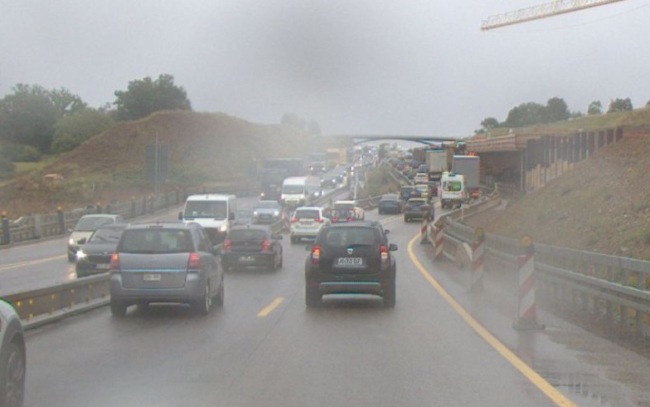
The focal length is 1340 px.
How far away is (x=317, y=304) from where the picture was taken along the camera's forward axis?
25831 mm

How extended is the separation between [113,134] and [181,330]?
343cm

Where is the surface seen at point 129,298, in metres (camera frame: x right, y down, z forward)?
(-3.35, 1.57, 23.28)

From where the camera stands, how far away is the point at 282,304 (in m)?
26.0

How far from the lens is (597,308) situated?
84.6 feet

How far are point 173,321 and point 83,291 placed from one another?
5.30 ft

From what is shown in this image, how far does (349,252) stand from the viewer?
84.6ft

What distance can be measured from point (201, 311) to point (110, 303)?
159 centimetres

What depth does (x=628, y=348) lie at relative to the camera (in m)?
18.5

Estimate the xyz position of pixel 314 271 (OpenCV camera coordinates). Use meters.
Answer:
(-0.19, 1.24, 25.85)

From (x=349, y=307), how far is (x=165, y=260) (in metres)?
4.45

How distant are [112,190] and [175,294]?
2006mm

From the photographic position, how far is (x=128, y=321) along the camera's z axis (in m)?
23.2

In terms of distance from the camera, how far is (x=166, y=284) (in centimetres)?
2321

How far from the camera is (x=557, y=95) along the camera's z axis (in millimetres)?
21911

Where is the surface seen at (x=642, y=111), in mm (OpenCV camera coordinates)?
(5174, -1420, 21583)

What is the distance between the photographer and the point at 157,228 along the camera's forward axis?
23.5 metres
